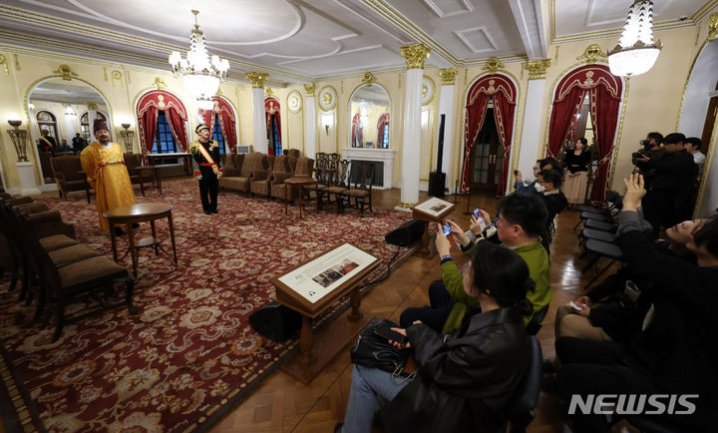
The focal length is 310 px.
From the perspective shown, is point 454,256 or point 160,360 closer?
point 160,360

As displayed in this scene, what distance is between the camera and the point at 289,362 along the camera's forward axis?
2.23m

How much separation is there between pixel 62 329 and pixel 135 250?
47.4 inches

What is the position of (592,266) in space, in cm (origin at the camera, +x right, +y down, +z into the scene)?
(305, 66, 406)

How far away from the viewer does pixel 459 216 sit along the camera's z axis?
258 inches

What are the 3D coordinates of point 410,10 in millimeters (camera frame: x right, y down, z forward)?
(804, -3225, 4879)

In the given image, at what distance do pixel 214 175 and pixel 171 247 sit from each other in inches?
82.2

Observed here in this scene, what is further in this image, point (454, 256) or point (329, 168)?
point (329, 168)

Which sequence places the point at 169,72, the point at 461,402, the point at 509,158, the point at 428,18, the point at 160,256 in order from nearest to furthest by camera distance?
the point at 461,402
the point at 160,256
the point at 428,18
the point at 509,158
the point at 169,72

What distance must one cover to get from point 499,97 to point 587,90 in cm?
184

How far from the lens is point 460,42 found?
6.53 metres

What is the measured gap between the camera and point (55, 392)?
6.44 ft

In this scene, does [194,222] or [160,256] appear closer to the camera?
[160,256]

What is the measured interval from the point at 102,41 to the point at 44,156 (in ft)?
18.2

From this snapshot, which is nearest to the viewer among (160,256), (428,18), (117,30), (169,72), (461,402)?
(461,402)

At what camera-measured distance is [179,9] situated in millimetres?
5191

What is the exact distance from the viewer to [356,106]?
11.4 m

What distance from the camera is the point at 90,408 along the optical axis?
1.85 metres

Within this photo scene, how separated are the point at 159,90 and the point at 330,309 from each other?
1142cm

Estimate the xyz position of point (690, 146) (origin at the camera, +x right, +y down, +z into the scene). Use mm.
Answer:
(4922, -1044, 4625)

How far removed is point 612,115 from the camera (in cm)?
666

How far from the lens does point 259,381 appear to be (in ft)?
6.80

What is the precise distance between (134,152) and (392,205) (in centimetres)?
911
